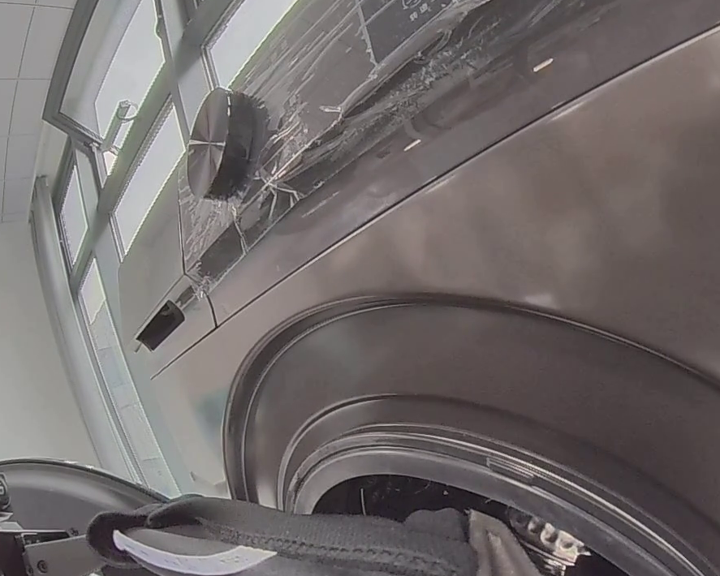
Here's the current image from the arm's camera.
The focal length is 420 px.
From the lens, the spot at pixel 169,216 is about 29.9cm away.
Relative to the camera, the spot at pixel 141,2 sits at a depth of 189.2cm.
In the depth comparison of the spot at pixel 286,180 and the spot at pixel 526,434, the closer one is the spot at pixel 526,434.
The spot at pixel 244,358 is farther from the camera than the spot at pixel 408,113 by 12.1cm.
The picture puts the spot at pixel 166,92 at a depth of 180.4cm.
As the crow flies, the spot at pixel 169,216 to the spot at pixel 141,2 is 238.8cm.
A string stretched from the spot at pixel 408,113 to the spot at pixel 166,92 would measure 207.4cm.
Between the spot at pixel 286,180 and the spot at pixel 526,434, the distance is 14.8cm.
